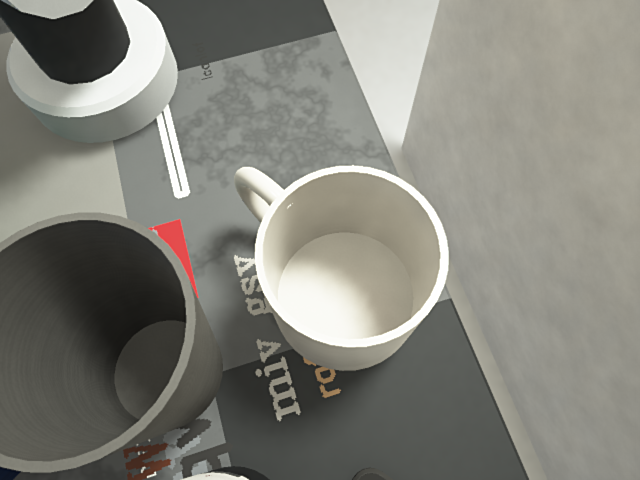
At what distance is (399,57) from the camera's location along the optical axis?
1314 mm

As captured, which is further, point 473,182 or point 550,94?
point 473,182

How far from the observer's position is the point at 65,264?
0.643 ft

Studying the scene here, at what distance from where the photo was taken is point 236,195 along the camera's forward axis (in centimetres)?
30.2

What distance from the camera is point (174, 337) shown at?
0.873ft

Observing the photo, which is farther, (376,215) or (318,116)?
(318,116)

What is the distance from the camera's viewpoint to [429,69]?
0.915 metres

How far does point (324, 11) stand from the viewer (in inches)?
14.00

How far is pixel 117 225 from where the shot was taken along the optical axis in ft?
0.578

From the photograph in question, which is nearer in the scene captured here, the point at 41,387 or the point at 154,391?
the point at 41,387

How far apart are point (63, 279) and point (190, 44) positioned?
0.211 m

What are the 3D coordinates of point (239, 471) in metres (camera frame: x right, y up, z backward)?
(-0.036, -0.104, -0.222)

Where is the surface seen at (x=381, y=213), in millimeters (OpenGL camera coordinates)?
(31, 14, -252)

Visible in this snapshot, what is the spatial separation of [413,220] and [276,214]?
65mm

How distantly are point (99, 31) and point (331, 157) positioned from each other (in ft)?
0.485

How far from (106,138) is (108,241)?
0.480 feet

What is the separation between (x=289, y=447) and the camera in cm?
24.9

